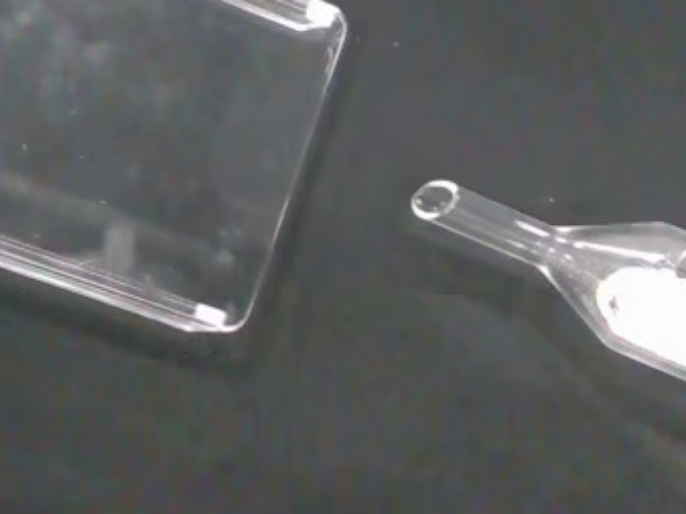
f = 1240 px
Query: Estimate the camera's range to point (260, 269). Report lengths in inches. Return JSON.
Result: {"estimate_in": 12.0}
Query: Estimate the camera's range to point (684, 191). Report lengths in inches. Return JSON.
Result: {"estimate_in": 13.4}
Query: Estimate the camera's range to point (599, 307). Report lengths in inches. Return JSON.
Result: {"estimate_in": 12.6}
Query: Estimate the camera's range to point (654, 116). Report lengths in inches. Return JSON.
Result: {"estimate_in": 13.7}
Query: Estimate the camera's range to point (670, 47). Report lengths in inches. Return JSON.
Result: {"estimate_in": 14.0}
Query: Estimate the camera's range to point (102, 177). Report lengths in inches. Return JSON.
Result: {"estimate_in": 12.0}
